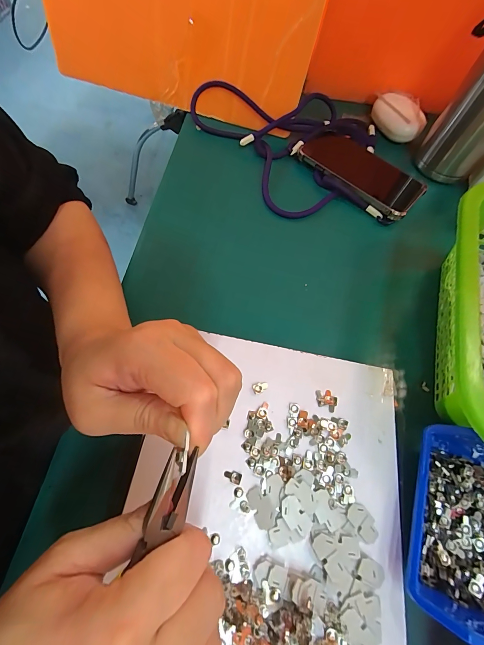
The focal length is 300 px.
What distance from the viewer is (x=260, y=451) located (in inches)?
9.66

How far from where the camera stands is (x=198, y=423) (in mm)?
136

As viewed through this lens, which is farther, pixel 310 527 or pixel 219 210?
pixel 219 210

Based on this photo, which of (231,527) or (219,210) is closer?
(231,527)

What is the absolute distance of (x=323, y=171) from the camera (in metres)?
0.386

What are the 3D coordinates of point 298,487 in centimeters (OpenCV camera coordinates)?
(4.2, 12.3, 23.4)

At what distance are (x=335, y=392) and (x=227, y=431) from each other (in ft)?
0.329

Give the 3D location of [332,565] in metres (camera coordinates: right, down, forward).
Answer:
(0.062, 0.166, 0.217)

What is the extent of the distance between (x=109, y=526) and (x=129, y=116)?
177.9 centimetres

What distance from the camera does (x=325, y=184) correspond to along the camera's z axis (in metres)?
0.388

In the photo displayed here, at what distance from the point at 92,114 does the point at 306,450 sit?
1.966 meters

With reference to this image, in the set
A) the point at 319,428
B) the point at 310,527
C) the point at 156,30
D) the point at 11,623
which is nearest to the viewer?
the point at 11,623

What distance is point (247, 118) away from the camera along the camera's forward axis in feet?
1.352

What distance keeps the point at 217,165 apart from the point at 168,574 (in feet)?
1.409

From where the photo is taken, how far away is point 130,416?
14.7 centimetres

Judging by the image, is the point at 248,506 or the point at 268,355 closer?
the point at 248,506

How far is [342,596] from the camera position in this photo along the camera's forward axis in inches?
8.48

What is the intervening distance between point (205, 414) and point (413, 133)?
1.609ft

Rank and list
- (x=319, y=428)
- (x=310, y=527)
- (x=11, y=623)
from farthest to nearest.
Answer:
1. (x=319, y=428)
2. (x=310, y=527)
3. (x=11, y=623)

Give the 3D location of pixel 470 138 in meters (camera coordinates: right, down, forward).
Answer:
(0.288, -0.234, 0.366)

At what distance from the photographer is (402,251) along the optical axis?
14.65 inches

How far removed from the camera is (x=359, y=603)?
0.213 meters

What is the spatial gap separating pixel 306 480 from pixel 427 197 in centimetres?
40.7
